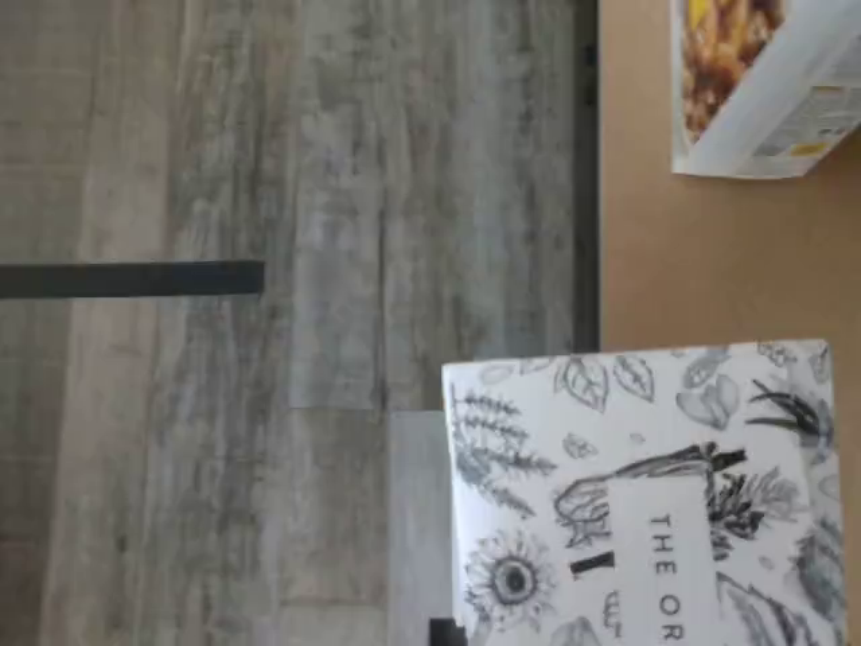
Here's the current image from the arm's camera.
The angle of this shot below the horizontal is 78°.
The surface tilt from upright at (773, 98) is 1°.
